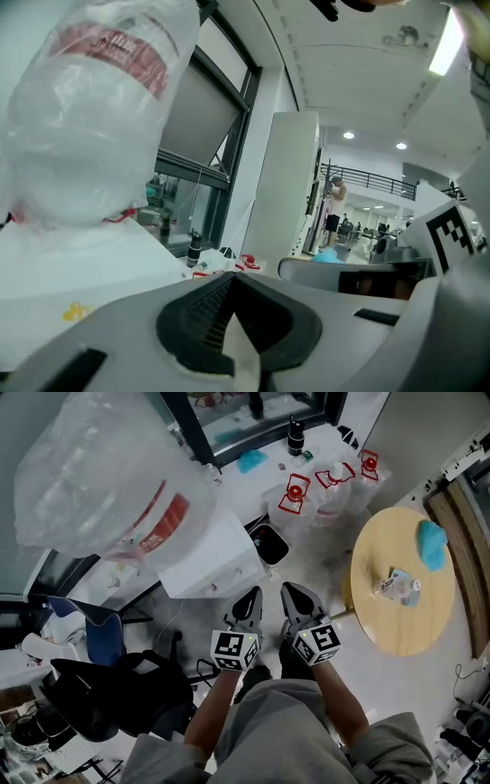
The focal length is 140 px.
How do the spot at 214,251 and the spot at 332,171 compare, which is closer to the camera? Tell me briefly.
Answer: The spot at 214,251 is closer.
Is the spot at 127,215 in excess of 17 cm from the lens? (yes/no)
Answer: Yes
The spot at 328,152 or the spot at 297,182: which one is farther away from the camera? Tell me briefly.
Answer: The spot at 328,152, I'd say.
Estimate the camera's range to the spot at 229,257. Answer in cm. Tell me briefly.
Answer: Close to 118.5 cm.
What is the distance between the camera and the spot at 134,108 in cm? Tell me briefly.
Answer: It's roughly 12.5 cm from the lens.
